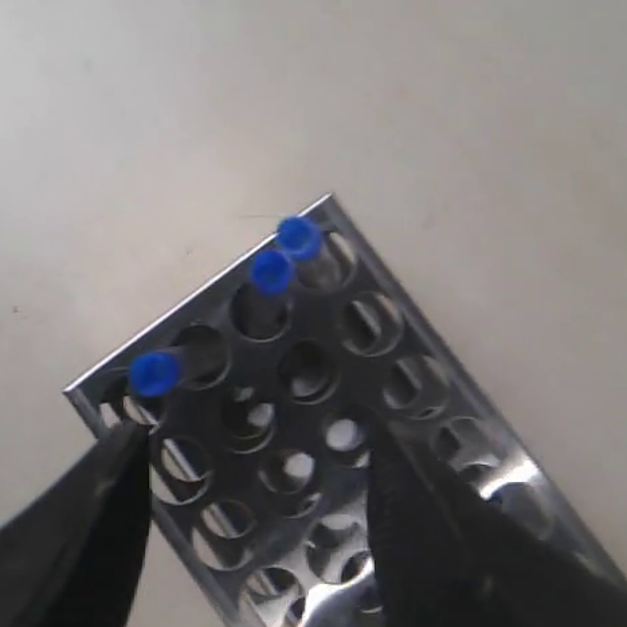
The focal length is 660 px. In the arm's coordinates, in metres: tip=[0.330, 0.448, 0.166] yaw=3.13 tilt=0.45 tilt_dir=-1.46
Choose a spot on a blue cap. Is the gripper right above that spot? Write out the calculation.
Blue cap: at (153, 371)
Where the gripper would land: (274, 416)
Error right in the picture: about -0.033 m
Error up in the picture: about 0.015 m
Picture right, in the arm's axes = (cos(yaw), sin(yaw)) = (cos(3.13), sin(3.13)) = (-1.000, 0.012)
Picture up, in the arm's axes = (-sin(yaw), cos(yaw)) = (-0.012, -1.000)
Move = error right * picture right + error up * picture up = -0.033 * (-1.000, 0.012) + 0.015 * (-0.012, -1.000) = (0.033, -0.015) m
Goal = tip + move = (0.330, 0.448) + (0.033, -0.015) = (0.363, 0.433) m
Length of the move = sqrt(0.033^2 + (-0.015)^2) = 0.036 m
Lined up (within 0.02 m)? 0.036 >= 0.02, so no
